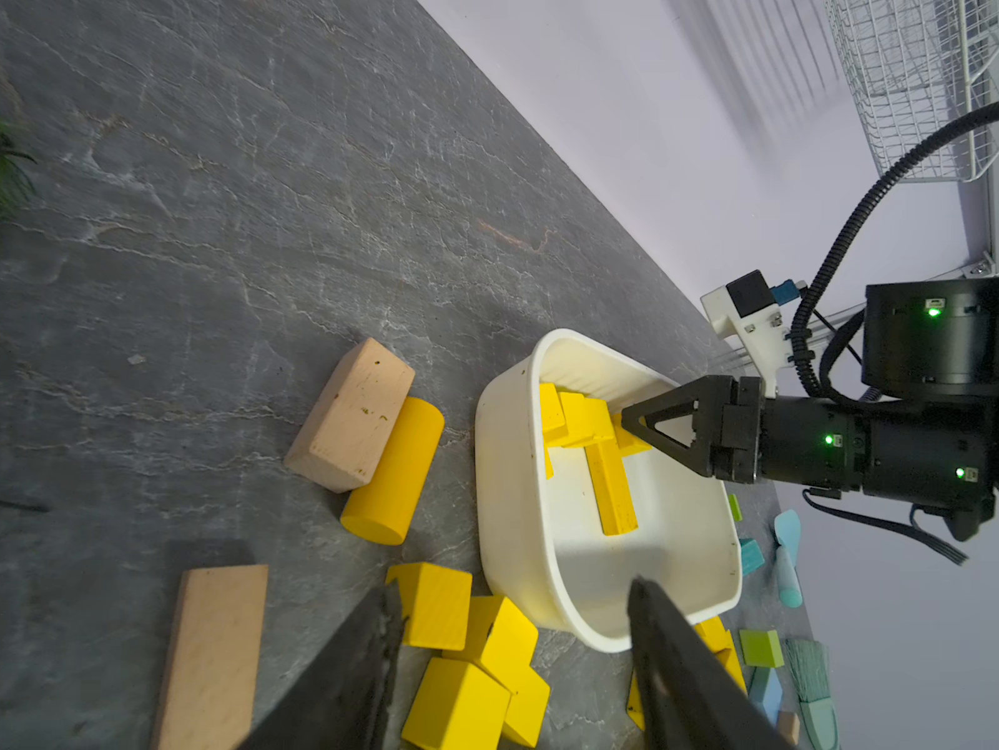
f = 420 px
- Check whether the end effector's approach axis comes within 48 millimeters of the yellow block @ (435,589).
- No.
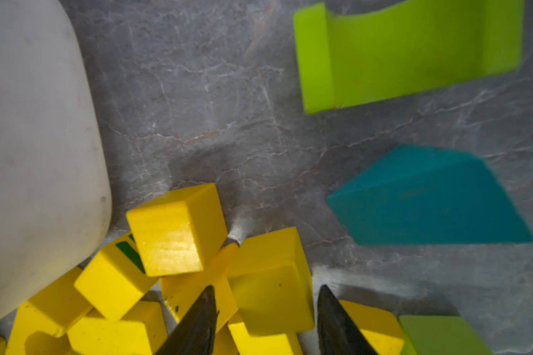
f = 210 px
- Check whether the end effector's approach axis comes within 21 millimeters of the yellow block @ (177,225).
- No.
